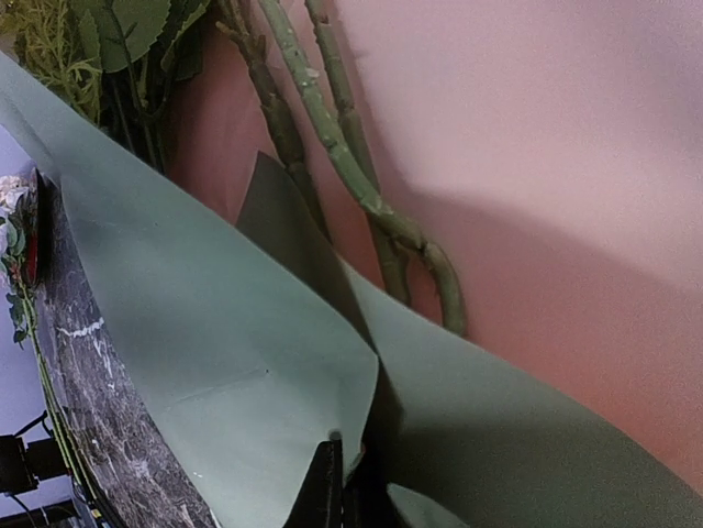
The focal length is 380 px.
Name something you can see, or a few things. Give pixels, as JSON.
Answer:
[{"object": "large matte sage-green paper sheet", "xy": [220, 352]}]

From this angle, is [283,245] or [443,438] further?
[283,245]

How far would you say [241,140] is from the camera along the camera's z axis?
0.119 m

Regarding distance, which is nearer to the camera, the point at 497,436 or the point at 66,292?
the point at 497,436

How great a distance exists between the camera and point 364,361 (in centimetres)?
8.3

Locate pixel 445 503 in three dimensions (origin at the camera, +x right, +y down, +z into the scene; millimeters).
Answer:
(24, 55, 73)

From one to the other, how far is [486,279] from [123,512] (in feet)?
1.298

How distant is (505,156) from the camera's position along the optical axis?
6.8cm

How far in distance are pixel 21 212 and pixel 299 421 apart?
0.579 m

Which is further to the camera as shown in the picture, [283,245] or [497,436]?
[283,245]

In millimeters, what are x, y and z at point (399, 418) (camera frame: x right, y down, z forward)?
(13, 34, 78)

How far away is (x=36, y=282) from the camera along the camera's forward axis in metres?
0.379

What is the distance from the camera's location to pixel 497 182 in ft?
0.230

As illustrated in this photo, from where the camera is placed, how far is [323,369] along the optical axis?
0.092 m

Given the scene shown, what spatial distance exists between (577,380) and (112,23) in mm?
195

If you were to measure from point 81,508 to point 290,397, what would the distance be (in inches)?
29.32

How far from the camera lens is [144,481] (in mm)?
211

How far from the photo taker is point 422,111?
79 millimetres
